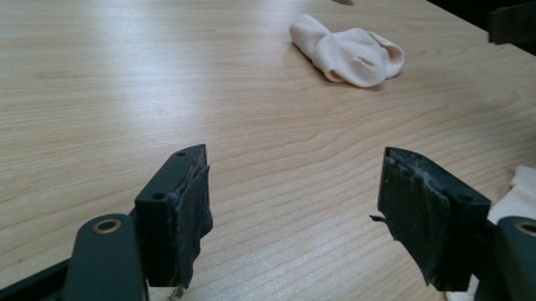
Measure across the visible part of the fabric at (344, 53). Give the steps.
Real size ≈ 11.1 cm
Edges: (292, 40), (401, 68)
Apparent size = √((401 - 292)² + (68 - 40)²) = 113 px
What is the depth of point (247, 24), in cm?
30.6
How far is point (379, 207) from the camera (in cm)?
10.0
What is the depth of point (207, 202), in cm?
9.5
